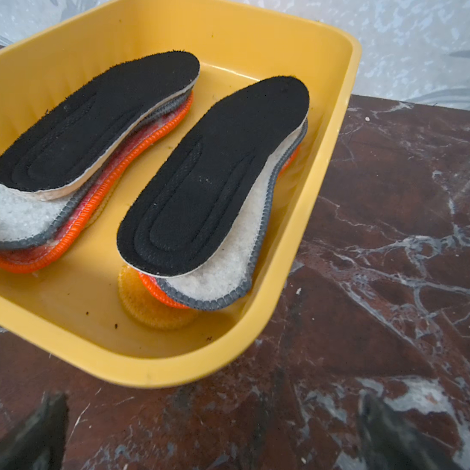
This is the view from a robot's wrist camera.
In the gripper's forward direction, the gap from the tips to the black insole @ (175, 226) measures 9.8 centimeters.
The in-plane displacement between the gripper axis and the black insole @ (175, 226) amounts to 2.3 centimeters to the left and 1.7 centimeters up.
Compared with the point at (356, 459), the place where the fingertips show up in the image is higher.
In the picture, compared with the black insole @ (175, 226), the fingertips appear lower.
